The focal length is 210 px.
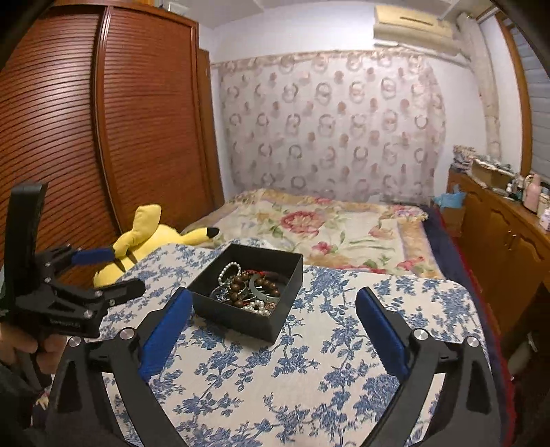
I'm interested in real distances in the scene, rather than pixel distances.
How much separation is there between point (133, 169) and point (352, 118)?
1814 millimetres

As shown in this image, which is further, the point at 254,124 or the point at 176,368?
the point at 254,124

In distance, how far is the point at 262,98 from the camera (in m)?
1.851

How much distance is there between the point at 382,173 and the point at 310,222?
1.171 m

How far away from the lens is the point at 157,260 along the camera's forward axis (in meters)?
0.433

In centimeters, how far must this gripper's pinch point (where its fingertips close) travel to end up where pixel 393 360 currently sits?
8.2

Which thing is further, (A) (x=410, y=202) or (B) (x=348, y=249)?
(A) (x=410, y=202)

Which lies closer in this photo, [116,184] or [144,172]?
[116,184]

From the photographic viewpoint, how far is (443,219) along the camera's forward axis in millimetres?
1045

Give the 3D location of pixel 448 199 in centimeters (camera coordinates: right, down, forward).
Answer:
(143.0, -26.4, 128.3)

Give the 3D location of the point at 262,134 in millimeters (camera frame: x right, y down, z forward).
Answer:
(-120, -1005, 2038)

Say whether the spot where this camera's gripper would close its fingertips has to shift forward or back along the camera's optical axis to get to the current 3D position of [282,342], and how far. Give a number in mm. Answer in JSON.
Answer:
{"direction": "forward", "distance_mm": 112}

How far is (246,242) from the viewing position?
2.850ft

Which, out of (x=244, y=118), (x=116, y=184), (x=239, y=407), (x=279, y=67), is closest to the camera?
(x=239, y=407)

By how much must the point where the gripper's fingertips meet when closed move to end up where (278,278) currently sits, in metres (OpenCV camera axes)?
(0.006, 0.039, 0.210)

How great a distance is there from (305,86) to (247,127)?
74.1 cm

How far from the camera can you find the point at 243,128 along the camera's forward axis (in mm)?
2062

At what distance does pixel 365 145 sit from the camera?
1755mm

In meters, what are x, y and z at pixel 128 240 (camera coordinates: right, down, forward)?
(-0.486, 0.029, 0.586)

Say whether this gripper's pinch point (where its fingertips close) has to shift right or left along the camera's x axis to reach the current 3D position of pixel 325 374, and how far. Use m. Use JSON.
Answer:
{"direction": "right", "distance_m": 0.057}

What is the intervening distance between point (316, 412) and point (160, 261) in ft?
1.380

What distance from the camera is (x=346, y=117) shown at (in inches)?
66.69

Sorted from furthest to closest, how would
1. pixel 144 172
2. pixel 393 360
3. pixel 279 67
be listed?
pixel 279 67, pixel 144 172, pixel 393 360

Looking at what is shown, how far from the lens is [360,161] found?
72.34 inches

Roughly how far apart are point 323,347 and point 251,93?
228.3cm

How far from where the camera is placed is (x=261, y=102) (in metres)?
1.871
